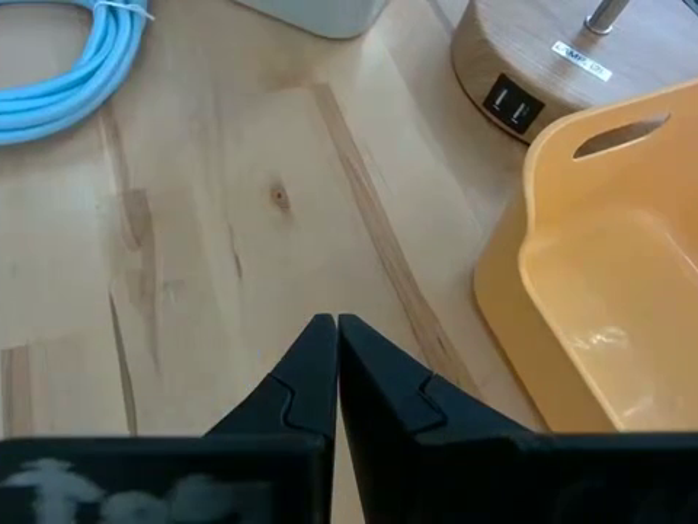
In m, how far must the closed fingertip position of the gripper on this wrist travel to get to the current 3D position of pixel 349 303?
0.10

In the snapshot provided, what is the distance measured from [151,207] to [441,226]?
0.14 m

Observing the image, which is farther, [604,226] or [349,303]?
[604,226]

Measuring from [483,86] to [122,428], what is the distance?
242 mm

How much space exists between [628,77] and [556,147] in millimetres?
125

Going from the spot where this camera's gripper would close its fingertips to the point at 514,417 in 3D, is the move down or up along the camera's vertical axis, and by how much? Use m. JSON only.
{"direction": "down", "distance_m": 0.044}

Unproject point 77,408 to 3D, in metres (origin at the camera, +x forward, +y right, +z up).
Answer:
(0.167, -0.102, -0.055)

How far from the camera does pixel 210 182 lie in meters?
0.22

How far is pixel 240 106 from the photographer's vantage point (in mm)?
247

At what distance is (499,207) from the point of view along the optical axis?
0.25 meters

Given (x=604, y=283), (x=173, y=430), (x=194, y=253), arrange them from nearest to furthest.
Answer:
(x=173, y=430)
(x=194, y=253)
(x=604, y=283)

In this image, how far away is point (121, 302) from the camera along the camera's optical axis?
0.620 feet

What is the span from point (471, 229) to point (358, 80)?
4.26 inches

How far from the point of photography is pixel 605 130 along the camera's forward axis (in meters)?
0.18

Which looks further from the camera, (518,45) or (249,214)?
(518,45)

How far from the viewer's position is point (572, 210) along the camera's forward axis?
9.14 inches

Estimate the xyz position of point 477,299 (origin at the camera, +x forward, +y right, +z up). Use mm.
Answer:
(214, 56, -16)

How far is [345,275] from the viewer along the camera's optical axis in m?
0.21

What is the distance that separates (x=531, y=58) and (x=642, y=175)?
80mm

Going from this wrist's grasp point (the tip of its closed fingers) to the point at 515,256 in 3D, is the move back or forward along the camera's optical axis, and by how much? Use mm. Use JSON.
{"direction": "forward", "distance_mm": 58}

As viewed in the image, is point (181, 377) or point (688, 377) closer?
point (181, 377)

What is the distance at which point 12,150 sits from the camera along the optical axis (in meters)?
0.21

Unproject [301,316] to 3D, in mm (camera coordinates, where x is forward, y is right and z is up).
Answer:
(201, -21, -23)

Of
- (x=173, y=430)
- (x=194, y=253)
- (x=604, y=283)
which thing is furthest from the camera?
(x=604, y=283)

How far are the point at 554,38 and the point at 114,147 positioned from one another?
23.7 cm

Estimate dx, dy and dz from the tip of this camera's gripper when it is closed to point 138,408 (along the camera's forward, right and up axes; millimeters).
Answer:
(62, -79, -37)

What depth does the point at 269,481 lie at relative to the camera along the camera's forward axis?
3.3 cm
